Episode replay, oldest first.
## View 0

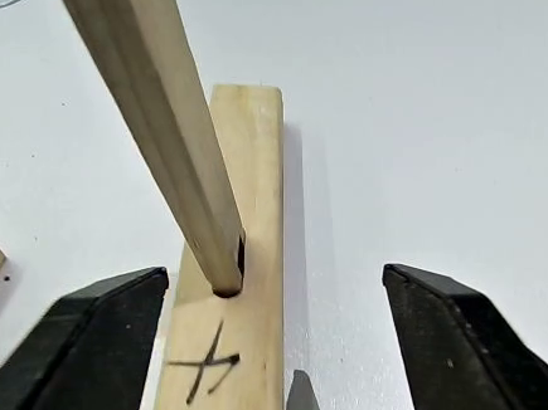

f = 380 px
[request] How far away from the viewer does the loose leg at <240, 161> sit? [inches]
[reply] 6.5 inches
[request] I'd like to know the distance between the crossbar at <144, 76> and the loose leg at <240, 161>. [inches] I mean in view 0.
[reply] 4.0 inches
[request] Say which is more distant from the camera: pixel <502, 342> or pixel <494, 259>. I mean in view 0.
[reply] pixel <494, 259>
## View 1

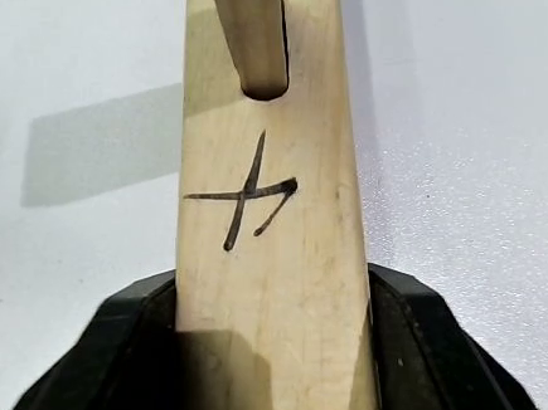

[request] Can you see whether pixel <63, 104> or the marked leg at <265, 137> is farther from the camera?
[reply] pixel <63, 104>
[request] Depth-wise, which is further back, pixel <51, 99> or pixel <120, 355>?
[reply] pixel <51, 99>
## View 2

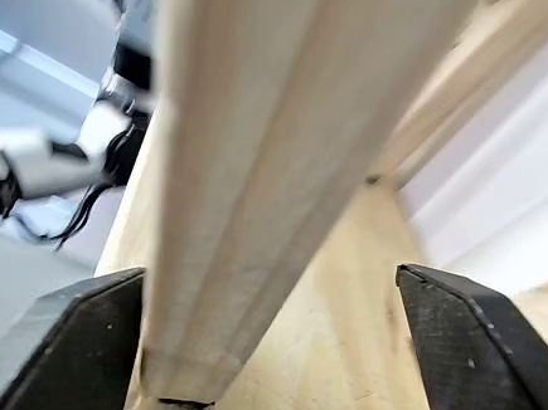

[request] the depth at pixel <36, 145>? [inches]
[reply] 13.5 inches
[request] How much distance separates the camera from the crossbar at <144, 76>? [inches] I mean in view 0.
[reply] 2.5 inches
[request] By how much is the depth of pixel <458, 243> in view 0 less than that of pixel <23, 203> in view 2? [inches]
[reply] 6.8 inches
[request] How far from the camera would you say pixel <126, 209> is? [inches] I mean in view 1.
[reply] 4.3 inches
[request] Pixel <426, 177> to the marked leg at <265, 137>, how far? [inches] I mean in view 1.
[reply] 1.8 inches
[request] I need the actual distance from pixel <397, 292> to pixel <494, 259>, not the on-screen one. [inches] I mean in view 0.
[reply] 3.9 inches
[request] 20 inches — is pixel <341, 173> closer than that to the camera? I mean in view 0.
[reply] yes
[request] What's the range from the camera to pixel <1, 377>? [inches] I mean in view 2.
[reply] 2.0 inches
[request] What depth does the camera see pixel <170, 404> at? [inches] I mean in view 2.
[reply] 3.7 inches
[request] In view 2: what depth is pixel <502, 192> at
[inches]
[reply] 7.1 inches
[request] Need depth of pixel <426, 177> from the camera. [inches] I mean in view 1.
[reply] 4.2 inches
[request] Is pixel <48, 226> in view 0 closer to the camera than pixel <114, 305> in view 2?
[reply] no
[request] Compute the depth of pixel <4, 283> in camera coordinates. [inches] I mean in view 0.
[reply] 6.0 inches
